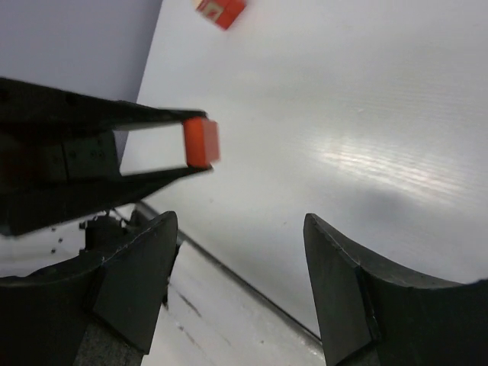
For the plain red-orange block seen at [202, 148] versus the lettered red-orange block seen at [223, 11] in the camera frame, the vertical direction is down.
toward the plain red-orange block seen at [202, 148], the camera-relative depth direction for the lettered red-orange block seen at [223, 11]: closer
